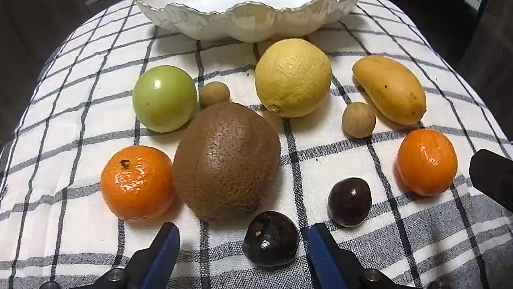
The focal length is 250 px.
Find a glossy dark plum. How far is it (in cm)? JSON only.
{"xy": [271, 239], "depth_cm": 11.6}
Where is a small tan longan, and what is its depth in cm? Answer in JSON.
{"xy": [214, 93], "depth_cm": 18.0}
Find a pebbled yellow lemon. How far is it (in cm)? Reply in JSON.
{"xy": [293, 77], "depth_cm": 14.5}
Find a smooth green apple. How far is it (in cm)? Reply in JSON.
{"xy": [164, 98], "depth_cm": 15.4}
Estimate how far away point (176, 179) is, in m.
0.127
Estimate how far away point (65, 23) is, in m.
0.676
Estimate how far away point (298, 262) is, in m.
0.129
